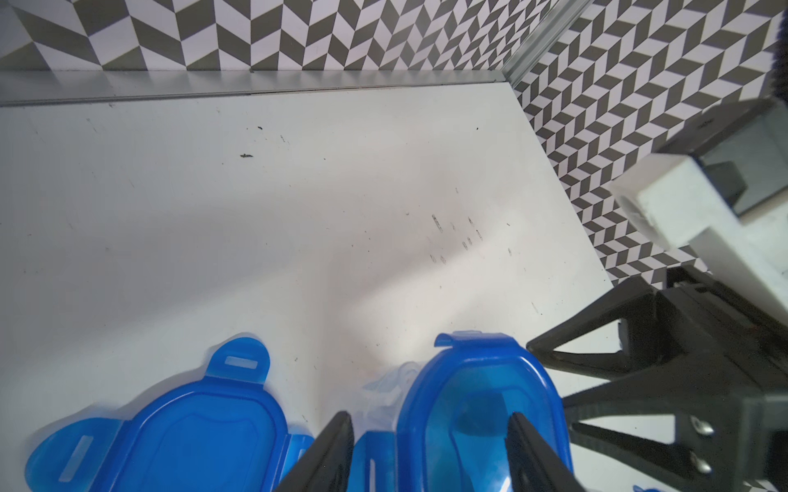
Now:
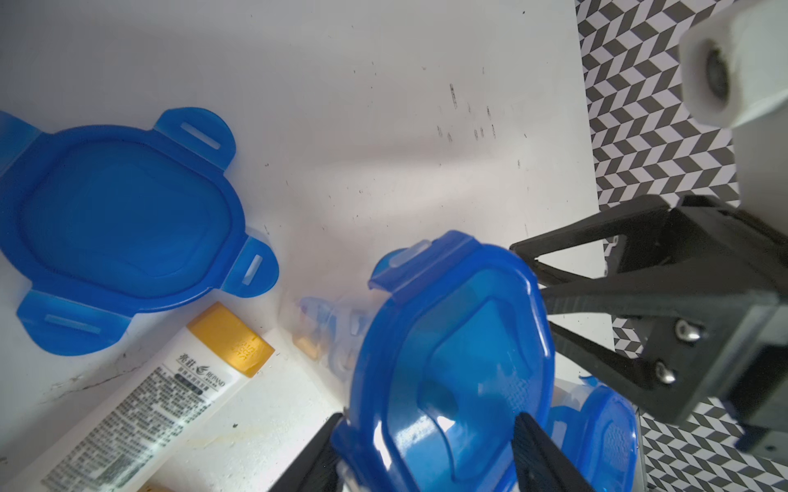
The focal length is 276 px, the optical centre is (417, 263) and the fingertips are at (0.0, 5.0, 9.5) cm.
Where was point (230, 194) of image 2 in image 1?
[271, 403]
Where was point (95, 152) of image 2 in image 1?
[163, 418]
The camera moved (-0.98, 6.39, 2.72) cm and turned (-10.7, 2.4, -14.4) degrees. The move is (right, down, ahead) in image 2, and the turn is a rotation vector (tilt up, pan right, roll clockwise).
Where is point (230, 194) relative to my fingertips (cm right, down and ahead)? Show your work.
In image 1: (271, 403)
Lens distortion: small, but non-square pixels can throw off triangulation
Depth ≈ 16.3 cm
Right of the camera ≈ -11.1 cm
Down from the camera ≈ -3.8 cm
Offset = (right, down, depth) - fingertips = (-11.1, -3.8, 16.3) - (0.0, 5.0, 9.5) = (-11.1, -8.8, 6.8) cm
Between the fingers? no
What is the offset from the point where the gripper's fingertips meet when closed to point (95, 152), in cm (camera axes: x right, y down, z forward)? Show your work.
In image 1: (163, 418)
Lens distortion: small, but non-square pixels can throw off triangulation
Depth ≈ 13.3 cm
Right of the camera ≈ -15.5 cm
Down from the camera ≈ -5.0 cm
Offset = (right, down, depth) - fingertips = (-15.5, -5.0, 13.3) - (0.0, 5.0, 9.5) = (-15.5, -10.0, 3.8) cm
Between the fingers? no
